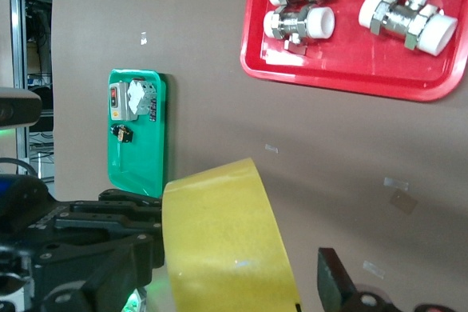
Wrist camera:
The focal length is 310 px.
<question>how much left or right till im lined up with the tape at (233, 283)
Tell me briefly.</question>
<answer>Something like 0.2 centimetres to the right.</answer>
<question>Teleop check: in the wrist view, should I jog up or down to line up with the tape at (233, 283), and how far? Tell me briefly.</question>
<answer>About 1.3 centimetres down.</answer>
